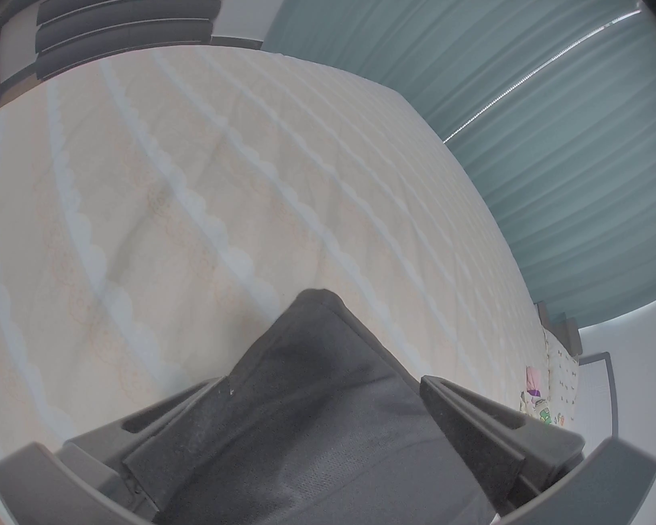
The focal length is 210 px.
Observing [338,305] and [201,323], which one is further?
[338,305]

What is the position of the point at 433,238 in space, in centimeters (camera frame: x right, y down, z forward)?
(17.1, -4.1, 31.6)

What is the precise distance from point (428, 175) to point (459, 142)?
99.4cm

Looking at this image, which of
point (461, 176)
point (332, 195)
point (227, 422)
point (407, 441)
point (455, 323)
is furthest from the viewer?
point (461, 176)

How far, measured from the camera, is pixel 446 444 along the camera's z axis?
0.523 feet

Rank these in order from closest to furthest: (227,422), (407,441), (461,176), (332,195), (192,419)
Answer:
(192,419)
(227,422)
(407,441)
(332,195)
(461,176)

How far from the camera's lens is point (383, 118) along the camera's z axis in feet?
1.503

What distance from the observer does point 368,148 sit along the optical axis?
12.70 inches

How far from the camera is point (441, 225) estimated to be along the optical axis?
361 millimetres

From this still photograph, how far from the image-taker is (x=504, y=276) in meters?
0.551

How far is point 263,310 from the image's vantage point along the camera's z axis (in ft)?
0.441

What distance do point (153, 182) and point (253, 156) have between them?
0.094 meters

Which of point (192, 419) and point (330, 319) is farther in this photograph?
point (330, 319)

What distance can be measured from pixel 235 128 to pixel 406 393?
0.309 m

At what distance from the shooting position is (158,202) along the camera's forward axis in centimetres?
12.0

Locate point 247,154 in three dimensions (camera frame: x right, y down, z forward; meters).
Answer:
(-0.077, -0.105, 0.181)

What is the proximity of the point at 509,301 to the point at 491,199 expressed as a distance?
0.932 meters

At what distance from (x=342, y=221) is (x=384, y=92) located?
790 millimetres

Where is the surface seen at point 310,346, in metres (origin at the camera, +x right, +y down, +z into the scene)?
(-0.012, 0.054, 0.127)

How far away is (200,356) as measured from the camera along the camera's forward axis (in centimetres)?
10.2

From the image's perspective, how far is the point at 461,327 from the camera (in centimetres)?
27.0

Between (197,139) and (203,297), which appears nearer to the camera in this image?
(203,297)

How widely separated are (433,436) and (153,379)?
0.802 ft
